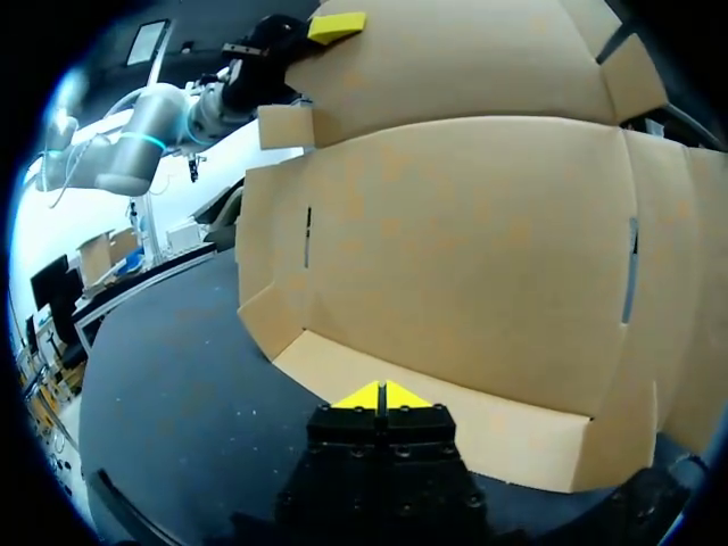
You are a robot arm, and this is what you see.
distance camera to the surface at [472, 127] ... 3.5 in
the box wall at pixel [478, 250] depth ... 3.9 in
farther item, the surface at [223, 132] vs the surface at [192, 264] ... the surface at [192, 264]
distant one of the surface at [398, 228], the surface at [206, 185] ... the surface at [206, 185]
sensor-to-surface at [514, 259] distance ... 3.5 in
the box wall at pixel [478, 250] / the surface at [223, 132] distance ... 14.3 in
